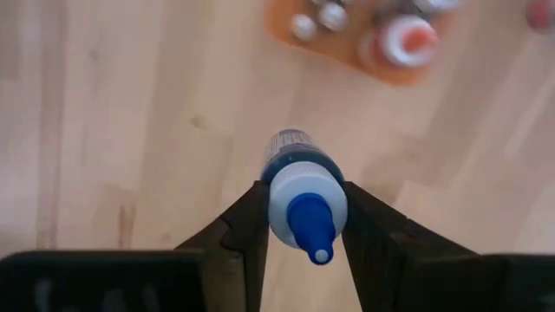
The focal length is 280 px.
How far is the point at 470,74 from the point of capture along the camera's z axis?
0.267m

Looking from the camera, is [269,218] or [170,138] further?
[170,138]

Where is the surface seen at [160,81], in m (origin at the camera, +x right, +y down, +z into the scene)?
(-0.119, -0.077, 0.287)

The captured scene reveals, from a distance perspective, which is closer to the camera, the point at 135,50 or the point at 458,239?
the point at 135,50

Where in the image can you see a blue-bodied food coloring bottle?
[302,192]

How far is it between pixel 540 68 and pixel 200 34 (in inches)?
12.74

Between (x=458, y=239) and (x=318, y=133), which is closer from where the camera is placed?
(x=318, y=133)

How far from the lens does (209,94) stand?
11.29 inches

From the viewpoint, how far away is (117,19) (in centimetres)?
27.2

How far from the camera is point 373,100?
28.0cm

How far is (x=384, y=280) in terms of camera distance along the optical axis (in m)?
0.068

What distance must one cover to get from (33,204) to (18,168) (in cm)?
4.7

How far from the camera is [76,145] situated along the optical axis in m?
0.313

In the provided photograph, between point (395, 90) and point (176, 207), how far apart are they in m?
0.268

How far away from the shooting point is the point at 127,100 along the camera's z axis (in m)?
0.294

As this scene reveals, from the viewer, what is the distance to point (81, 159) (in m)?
0.317

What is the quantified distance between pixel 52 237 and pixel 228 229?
0.401 meters

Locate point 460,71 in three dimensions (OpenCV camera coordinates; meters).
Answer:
(0.175, -0.082, 0.267)
